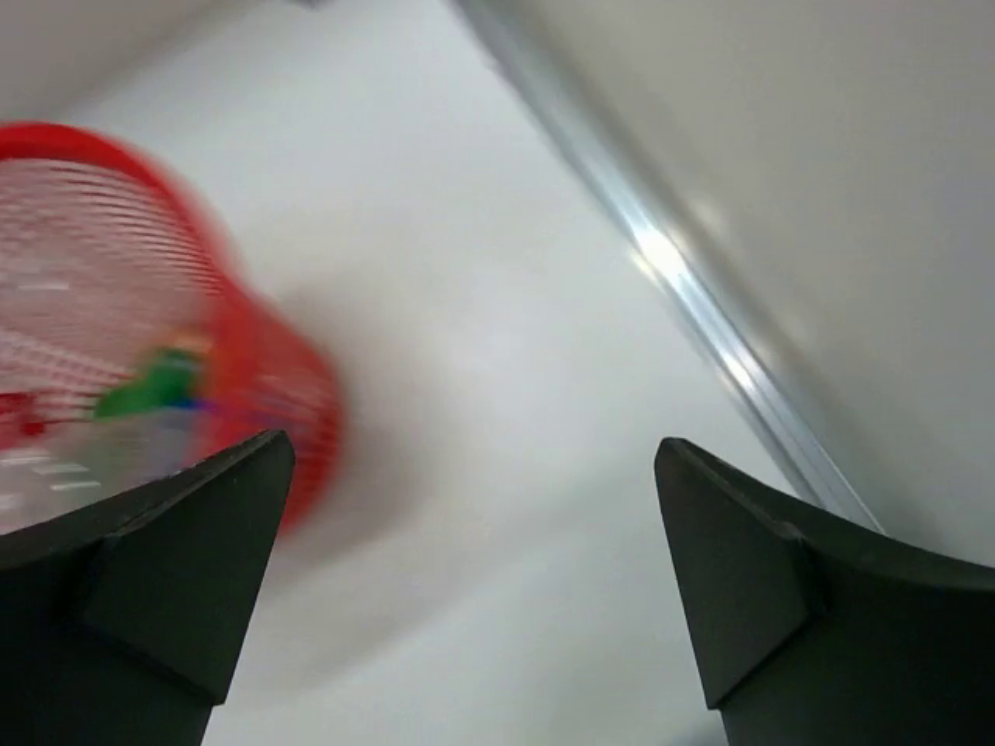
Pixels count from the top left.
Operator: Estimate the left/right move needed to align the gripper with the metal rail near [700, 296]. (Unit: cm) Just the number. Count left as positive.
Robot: -15.3
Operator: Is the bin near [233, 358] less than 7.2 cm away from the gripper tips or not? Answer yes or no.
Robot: No.
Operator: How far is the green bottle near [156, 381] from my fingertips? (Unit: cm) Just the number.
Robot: 35.3
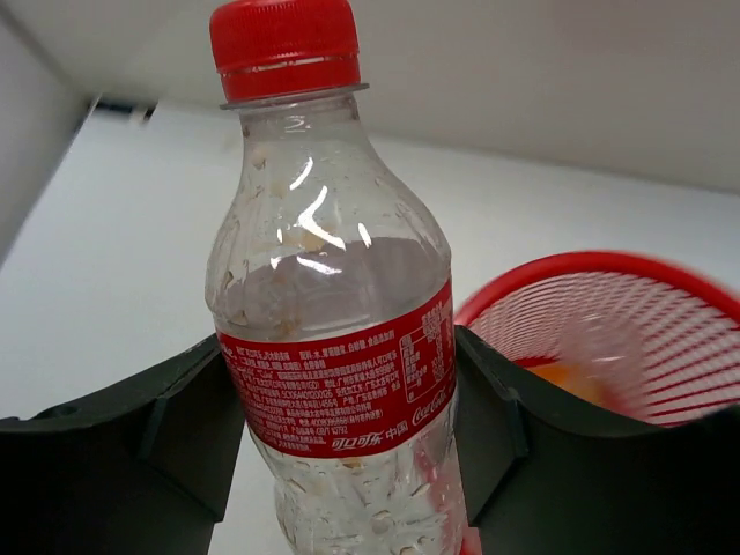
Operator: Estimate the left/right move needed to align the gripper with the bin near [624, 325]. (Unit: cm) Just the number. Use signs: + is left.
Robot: -21.7
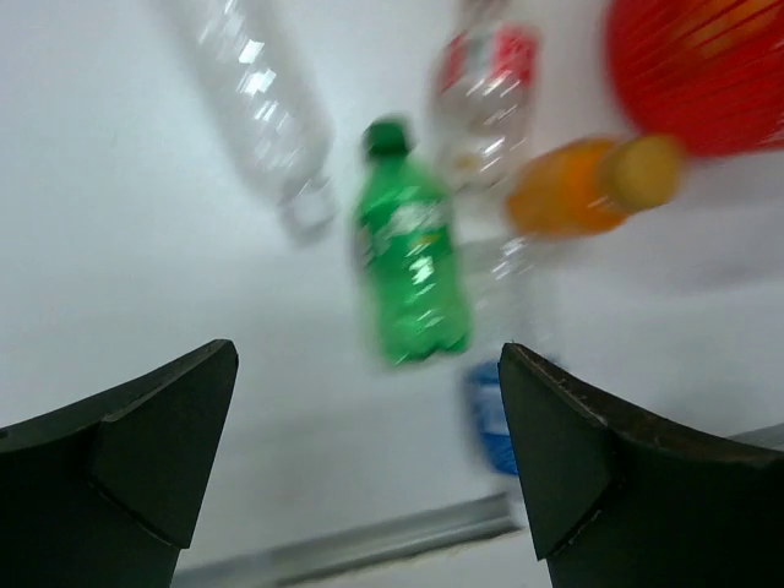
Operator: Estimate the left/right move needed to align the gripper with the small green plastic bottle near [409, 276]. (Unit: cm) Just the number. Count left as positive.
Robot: -2.1
